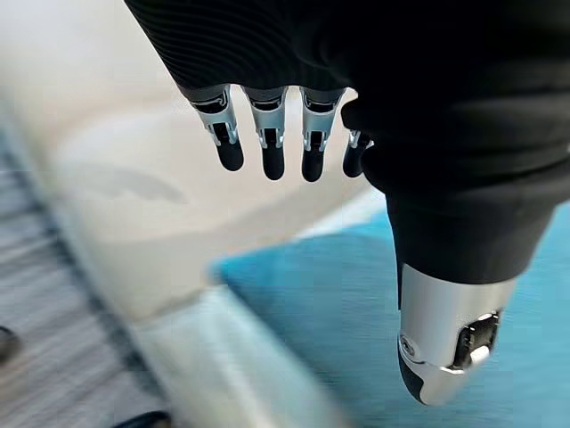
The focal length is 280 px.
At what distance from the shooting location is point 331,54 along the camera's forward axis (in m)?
0.053

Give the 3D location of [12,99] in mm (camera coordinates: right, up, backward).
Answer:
(-230, 107, -226)

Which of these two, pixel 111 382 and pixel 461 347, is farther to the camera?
pixel 111 382

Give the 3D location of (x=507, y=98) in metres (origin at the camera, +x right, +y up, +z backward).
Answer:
(0.032, 0.019, -0.041)

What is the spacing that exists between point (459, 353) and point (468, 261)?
0.029 metres

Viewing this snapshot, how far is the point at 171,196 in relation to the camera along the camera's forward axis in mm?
243

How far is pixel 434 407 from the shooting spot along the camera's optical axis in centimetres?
18.4

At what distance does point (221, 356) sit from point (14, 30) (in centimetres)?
30.1

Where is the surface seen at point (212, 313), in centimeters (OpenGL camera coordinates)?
(-6.7, -7.1, -23.7)

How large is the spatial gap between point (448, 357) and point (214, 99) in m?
0.124

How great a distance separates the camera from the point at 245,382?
20.1 cm

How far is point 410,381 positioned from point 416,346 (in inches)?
0.70

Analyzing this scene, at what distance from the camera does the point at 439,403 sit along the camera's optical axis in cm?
8.6

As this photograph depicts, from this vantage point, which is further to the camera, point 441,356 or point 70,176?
point 70,176

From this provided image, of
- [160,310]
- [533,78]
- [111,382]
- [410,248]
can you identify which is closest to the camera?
[533,78]

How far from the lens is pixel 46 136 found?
230mm

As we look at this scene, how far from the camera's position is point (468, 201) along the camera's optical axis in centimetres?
4.9

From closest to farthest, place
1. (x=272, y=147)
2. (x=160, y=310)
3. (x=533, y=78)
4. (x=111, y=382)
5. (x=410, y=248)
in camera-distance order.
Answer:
(x=533, y=78)
(x=410, y=248)
(x=272, y=147)
(x=160, y=310)
(x=111, y=382)

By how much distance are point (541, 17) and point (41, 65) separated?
310 mm

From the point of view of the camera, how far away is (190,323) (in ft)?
0.778

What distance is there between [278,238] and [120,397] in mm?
455

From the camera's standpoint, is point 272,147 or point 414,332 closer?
point 414,332

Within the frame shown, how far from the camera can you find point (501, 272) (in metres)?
0.056
